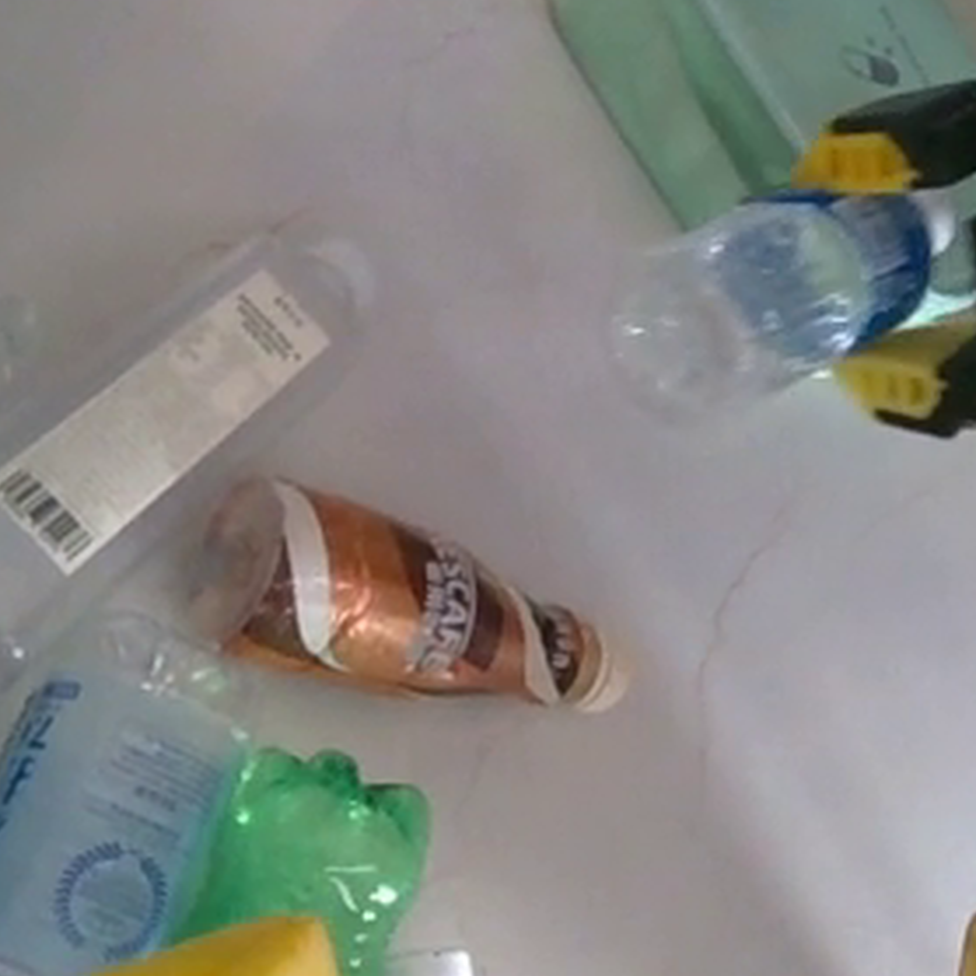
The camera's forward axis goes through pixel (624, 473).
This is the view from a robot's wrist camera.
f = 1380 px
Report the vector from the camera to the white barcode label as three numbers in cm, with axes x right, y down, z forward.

-13.5, -2.6, 40.9

